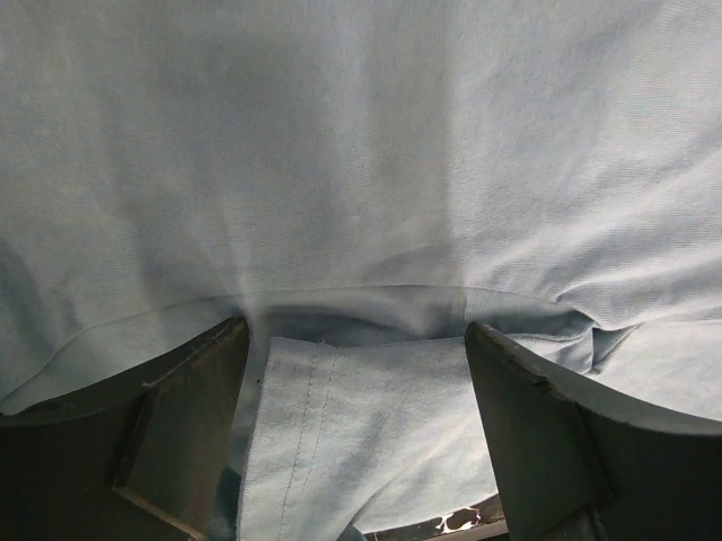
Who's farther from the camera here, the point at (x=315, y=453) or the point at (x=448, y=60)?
The point at (x=315, y=453)
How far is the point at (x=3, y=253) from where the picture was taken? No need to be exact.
Roughly 13cm
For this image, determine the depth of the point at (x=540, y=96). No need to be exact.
Roughly 13cm
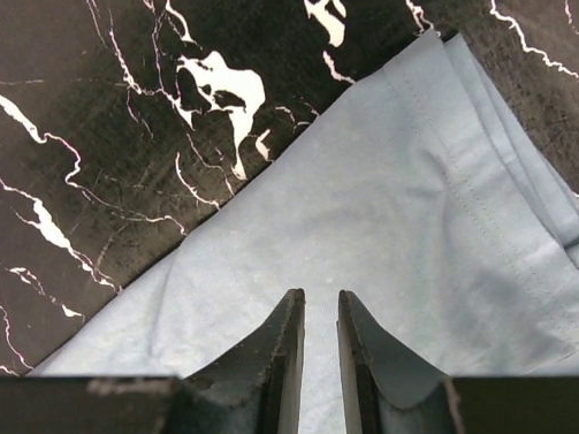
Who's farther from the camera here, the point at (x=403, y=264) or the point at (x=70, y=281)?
The point at (x=70, y=281)
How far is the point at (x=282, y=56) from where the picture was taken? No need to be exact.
Roughly 19cm
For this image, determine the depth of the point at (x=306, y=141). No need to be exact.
Roughly 20cm
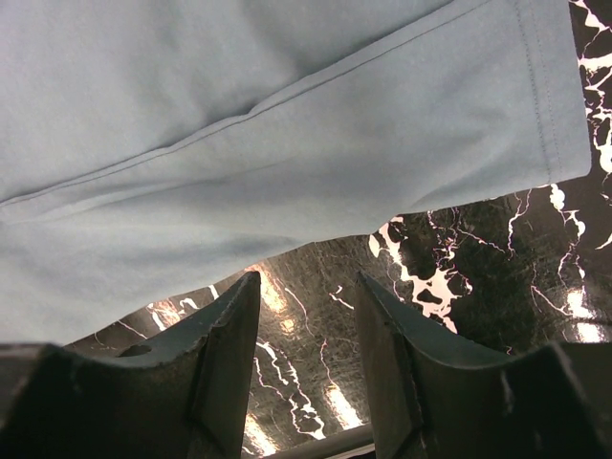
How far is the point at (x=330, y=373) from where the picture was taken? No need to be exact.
Roughly 29cm
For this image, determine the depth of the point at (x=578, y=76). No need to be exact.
Roughly 20cm
